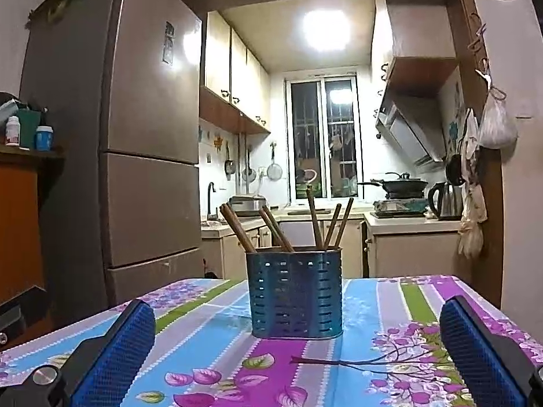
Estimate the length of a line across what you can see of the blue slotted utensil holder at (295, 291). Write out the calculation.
Physical size ≈ 14.2 cm
Edge pixels: (249, 294), (341, 293)
Size in pixels = √((341 - 249)² + (294 - 293)²) = 92 px
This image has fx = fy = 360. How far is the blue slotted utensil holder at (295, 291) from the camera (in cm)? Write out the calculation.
Distance = focal length · physical size / size in pixels = 360 · 14.2 / 92 = 55.6 cm
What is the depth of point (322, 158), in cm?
378.3
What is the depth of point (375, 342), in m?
0.478
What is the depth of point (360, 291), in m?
0.774
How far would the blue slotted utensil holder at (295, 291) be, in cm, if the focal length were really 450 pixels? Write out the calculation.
Distance = focal length · physical size / size in pixels = 450 · 14.2 / 92 = 69.5 cm
